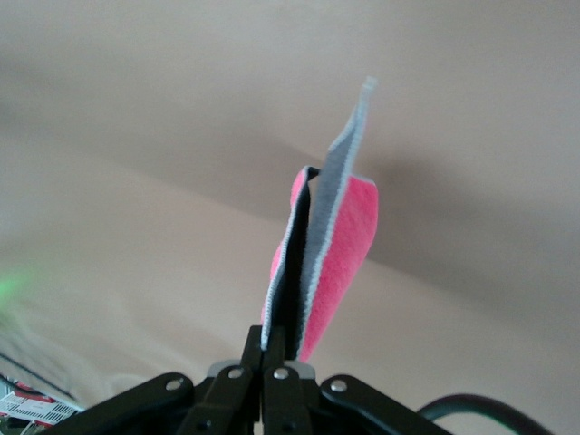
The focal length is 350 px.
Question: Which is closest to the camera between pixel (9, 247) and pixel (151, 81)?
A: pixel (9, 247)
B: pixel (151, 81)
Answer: B

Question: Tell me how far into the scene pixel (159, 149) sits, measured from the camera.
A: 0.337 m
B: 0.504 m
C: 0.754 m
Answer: B

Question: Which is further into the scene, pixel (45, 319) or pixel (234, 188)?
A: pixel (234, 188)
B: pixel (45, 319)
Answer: B

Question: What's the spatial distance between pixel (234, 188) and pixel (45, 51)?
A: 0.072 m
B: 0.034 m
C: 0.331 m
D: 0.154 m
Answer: C

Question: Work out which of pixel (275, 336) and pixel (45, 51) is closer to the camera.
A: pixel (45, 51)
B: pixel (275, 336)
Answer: B

